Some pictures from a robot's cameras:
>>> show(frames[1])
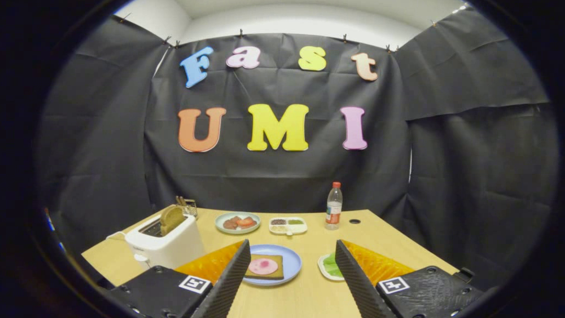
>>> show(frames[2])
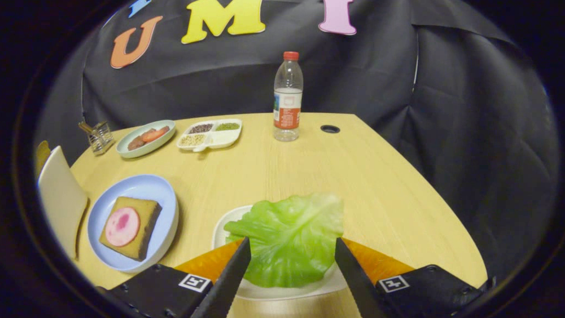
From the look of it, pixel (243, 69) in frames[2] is 620 mm from the camera.
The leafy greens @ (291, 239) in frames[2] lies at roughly 153 mm from the camera.
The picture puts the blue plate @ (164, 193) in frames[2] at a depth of 233 mm.
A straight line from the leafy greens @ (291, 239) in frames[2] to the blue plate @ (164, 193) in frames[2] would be 218 mm long.
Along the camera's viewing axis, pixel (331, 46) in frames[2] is 579 mm out.
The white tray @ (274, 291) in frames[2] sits 124 mm from the camera.
